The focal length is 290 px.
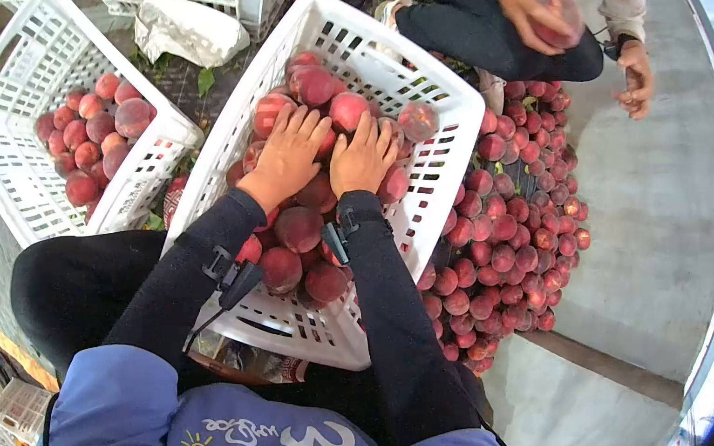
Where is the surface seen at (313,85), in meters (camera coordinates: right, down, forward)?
(-0.069, -0.223, 0.423)

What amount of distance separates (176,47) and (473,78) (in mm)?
850

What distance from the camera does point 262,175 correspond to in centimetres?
34.1

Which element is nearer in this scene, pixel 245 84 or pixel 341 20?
pixel 245 84

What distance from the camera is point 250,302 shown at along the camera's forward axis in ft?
1.495

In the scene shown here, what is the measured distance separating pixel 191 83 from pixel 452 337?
101.3 centimetres

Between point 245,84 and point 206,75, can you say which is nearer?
point 245,84

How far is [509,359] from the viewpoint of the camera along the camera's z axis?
0.853 meters

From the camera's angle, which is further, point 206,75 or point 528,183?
point 528,183

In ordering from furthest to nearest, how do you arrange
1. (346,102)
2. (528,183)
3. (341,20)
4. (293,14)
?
(528,183), (346,102), (341,20), (293,14)

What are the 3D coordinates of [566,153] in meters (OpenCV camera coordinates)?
(0.868, -0.261, 0.914)

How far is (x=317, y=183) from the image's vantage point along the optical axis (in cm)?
46.3

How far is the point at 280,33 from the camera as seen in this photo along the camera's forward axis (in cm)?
31.1

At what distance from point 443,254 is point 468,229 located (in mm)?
102

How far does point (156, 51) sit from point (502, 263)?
104.8 centimetres

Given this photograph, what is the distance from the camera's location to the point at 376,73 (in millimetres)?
480

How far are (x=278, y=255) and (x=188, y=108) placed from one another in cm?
40.2

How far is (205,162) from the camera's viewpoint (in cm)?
30.5

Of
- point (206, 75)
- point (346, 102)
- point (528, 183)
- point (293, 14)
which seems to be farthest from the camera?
point (528, 183)

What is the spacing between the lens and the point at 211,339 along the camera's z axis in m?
0.612

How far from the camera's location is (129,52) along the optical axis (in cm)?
42.8

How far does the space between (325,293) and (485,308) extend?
55.2 cm

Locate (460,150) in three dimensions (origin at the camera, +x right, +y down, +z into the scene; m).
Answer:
(0.175, -0.119, 0.448)
